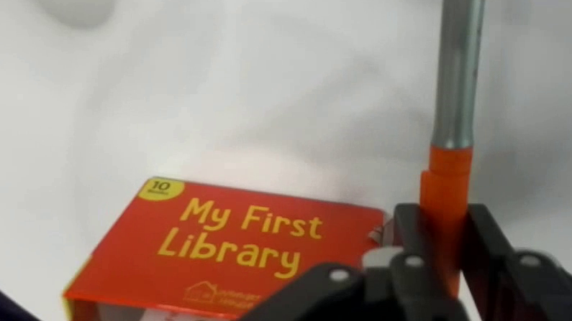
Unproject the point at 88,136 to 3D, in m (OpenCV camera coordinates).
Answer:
(-0.108, -0.013, 0.307)

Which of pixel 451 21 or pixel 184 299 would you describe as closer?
pixel 451 21

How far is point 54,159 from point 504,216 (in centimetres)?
25.7

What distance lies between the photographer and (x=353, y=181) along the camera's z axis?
292mm

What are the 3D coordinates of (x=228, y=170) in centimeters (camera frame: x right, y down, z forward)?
(-3.2, 0.6, 30.5)

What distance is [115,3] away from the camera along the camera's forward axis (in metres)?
0.261

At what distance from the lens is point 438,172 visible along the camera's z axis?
0.155m

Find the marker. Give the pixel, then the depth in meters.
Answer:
(461,43), 0.143 meters

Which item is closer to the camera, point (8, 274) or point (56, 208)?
point (56, 208)

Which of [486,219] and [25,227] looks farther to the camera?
[25,227]

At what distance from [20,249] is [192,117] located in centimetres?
16.6

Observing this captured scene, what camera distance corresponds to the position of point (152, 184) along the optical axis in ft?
1.014

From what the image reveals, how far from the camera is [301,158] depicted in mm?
292

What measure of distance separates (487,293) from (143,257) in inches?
6.78

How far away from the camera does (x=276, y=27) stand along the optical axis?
255mm

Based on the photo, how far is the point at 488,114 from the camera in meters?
0.255

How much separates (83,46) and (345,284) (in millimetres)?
214

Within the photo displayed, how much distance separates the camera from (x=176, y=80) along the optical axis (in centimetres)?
27.9
